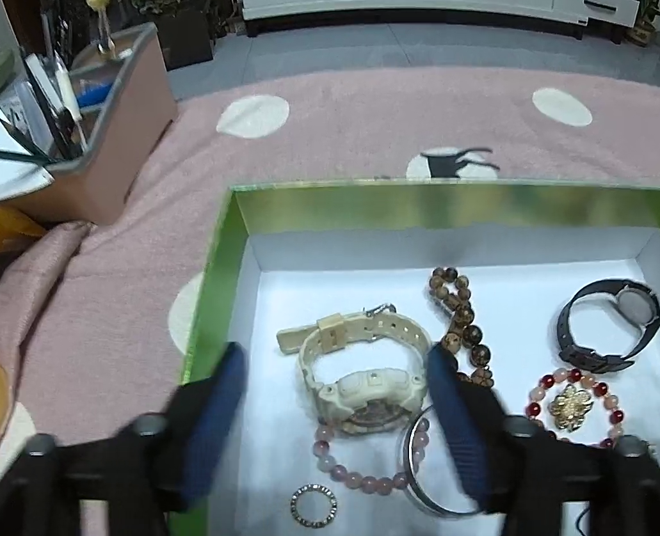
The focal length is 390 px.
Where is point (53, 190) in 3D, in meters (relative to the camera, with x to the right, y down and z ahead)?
(-0.206, -0.055, 0.235)

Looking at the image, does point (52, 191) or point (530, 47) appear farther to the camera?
point (530, 47)

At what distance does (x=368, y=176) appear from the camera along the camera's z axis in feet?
0.956

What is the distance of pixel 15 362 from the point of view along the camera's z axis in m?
0.201

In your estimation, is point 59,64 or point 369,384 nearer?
point 369,384

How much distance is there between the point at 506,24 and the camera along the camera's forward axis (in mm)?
1466

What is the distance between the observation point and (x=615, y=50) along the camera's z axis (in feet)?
4.748

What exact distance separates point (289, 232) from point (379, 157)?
0.132m

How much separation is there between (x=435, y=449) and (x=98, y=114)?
0.322 meters

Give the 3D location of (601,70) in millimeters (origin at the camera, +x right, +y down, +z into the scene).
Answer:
(1224, -874, 1288)

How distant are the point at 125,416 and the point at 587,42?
7.546ft

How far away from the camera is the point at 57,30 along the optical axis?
239mm

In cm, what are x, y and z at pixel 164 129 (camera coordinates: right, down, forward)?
(-16.5, -13.6, 34.9)

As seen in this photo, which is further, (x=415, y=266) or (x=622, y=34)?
(x=622, y=34)

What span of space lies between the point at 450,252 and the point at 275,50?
148.5cm

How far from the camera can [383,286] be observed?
0.758 ft

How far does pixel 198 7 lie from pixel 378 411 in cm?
162.9

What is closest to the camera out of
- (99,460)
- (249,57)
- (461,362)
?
(99,460)

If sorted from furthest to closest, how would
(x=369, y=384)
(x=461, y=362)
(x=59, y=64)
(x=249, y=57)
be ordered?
1. (x=249, y=57)
2. (x=59, y=64)
3. (x=461, y=362)
4. (x=369, y=384)

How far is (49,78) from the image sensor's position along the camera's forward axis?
0.742ft

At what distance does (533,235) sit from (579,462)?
6.68 inches

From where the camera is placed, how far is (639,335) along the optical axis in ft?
0.637

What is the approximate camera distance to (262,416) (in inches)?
7.51
